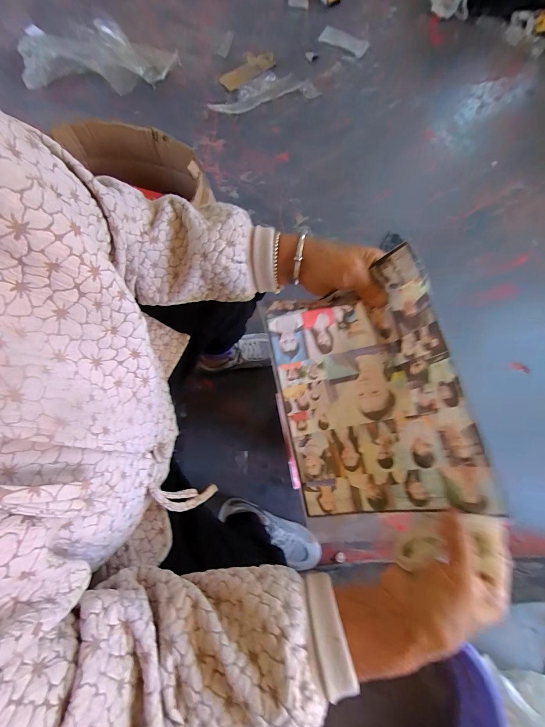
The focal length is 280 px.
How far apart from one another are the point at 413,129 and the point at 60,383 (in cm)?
141.3

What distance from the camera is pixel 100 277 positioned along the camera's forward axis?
193 millimetres

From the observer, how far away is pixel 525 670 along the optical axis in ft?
1.553

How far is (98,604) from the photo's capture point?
198mm

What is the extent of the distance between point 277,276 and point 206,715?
369 mm

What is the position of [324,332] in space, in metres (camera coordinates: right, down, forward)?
(0.055, -0.032, 0.299)

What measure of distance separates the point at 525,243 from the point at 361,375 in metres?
1.048

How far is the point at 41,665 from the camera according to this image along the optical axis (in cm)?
16.1

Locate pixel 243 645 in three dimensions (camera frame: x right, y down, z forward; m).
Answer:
(-0.022, 0.216, 0.215)

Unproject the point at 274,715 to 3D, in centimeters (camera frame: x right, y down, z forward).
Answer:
(0.1, 22.9, 18.3)

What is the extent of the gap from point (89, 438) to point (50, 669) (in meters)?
0.129

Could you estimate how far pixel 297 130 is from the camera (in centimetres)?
101.5

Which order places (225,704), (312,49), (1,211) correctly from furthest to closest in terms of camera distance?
1. (312,49)
2. (225,704)
3. (1,211)

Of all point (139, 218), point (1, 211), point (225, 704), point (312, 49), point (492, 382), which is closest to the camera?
point (1, 211)

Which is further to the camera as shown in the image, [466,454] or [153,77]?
[153,77]

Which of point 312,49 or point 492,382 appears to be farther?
point 312,49

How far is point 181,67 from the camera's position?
961 mm

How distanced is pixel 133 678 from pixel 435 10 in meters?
2.337

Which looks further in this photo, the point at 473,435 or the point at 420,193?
the point at 420,193

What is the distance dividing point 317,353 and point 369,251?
12.2 centimetres

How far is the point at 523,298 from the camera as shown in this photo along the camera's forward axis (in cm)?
91.5

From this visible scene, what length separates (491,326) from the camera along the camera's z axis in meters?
0.929

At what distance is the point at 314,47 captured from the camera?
3.339ft
